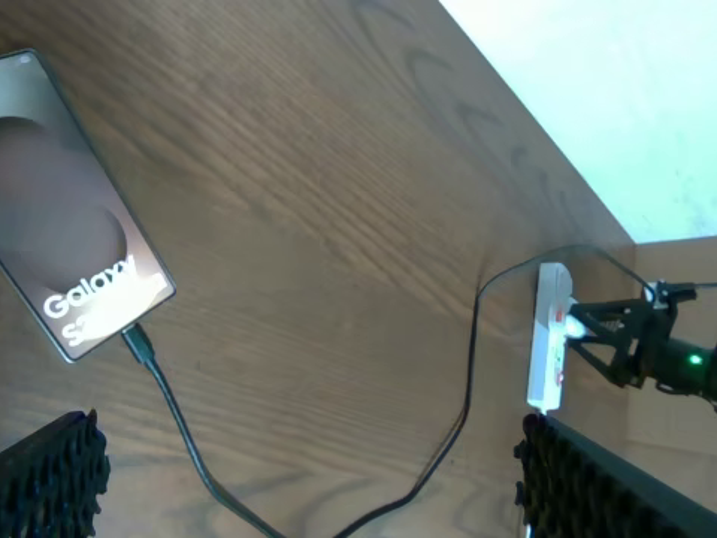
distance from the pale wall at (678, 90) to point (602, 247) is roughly 14 in
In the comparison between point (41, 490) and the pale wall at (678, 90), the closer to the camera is point (41, 490).
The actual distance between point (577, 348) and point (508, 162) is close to 11 in.
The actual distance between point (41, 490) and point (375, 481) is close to 17 in.
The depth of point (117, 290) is 11 in.
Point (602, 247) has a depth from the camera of 38 in.
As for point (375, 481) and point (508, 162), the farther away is point (508, 162).
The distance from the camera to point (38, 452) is 3 in.
